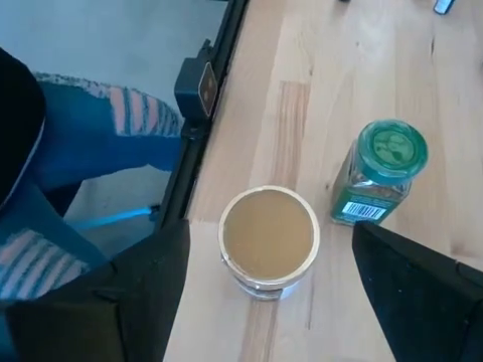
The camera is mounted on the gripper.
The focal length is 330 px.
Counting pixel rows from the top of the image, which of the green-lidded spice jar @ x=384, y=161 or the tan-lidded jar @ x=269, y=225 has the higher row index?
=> the tan-lidded jar
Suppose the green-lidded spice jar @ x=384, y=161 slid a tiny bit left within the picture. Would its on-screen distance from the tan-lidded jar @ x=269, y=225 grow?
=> no
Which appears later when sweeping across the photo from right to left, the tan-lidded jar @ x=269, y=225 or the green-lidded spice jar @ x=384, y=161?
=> the tan-lidded jar
